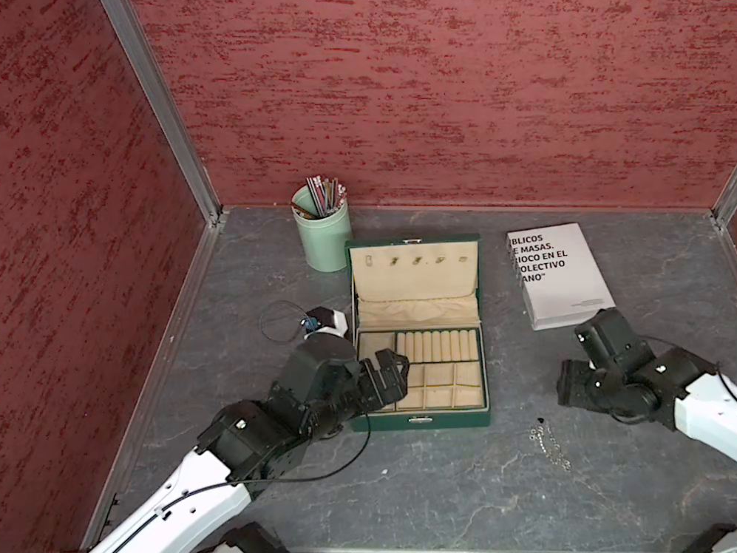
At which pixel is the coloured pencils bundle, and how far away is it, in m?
(327, 195), 1.061 m
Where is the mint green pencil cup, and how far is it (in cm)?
(326, 239), 103.5 cm
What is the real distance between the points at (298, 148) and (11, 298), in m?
0.586
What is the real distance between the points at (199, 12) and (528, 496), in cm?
97.1
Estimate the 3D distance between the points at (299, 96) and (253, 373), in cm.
53.2
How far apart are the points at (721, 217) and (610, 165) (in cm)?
31.9
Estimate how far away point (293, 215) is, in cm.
102.3
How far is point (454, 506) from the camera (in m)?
0.829
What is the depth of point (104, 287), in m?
0.881
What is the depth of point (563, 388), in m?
0.773
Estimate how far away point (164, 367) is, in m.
1.018
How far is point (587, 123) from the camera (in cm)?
108.7
